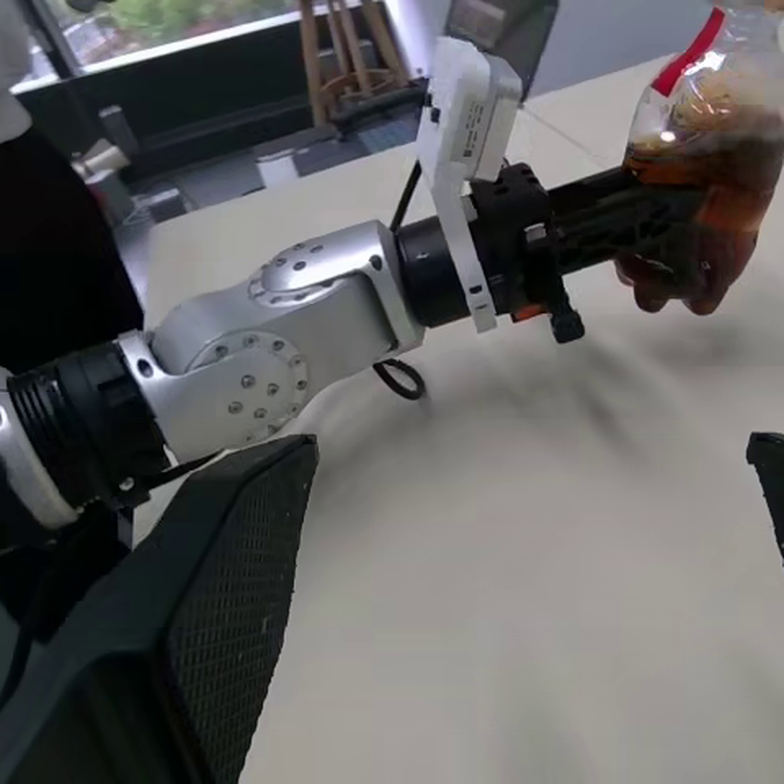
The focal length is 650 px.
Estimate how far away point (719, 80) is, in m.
0.254
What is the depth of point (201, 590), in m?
0.063
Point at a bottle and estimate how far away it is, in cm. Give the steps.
Location: (714, 121)
Endpoints: (631, 129), (780, 172)
Size in pixels = sqrt((780 - 631)^2 + (172 - 129)^2) = 155 px
Actual size: about 6.6 cm
Distance from the camera = focal length * actual size / size in pixels = 650 * 6.6 / 155 = 27.7 cm
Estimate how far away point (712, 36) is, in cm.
25.6
